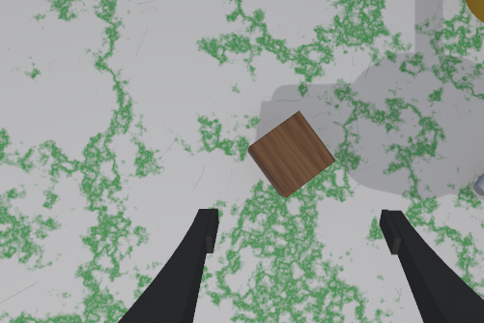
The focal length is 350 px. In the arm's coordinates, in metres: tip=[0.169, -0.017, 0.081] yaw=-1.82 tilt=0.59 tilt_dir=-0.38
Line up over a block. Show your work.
Block: at (291, 155)
Where the gripper would land: (274, 200)
Gap right in the image ≈ 0.005 m
Gap up in the image ≈ 0.024 m
Image right, in the arm's axes = (cos(yaw), sin(yaw)) = (cos(-1.82), sin(-1.82)) = (-0.247, -0.969)
Image up, in the arm's axes = (-sin(yaw), cos(yaw)) = (0.969, -0.247)
Move = gap right * image right + gap up * image up = 0.005 * (-0.247, -0.969) + 0.024 * (0.969, -0.247) = (0.022, -0.011) m
New position = tip + move = (0.169, -0.017) + (0.022, -0.011) = (0.191, -0.028) m
Length of the move = sqrt(0.022^2 + (-0.011)^2) = 0.025 m
Lined up to begin with (within 0.02 m)? 0.025 >= 0.02, so no
